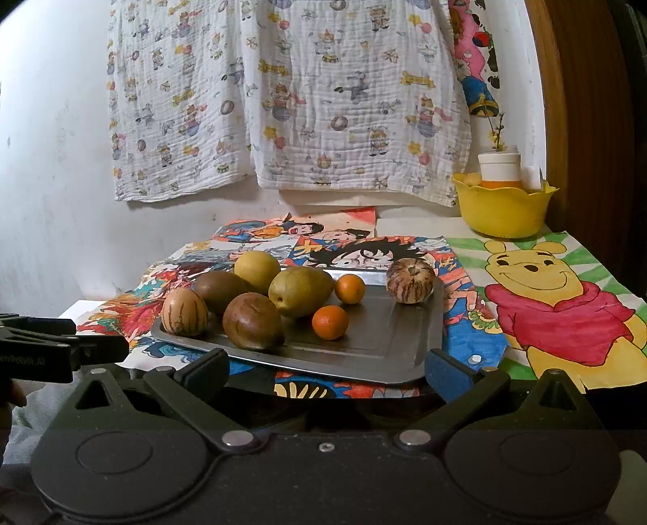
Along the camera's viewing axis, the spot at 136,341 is 0.299 meters out.
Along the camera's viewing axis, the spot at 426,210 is 0.638 meters out.
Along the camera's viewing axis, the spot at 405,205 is 0.642 meters out.
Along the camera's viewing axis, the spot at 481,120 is 0.523 meters out.
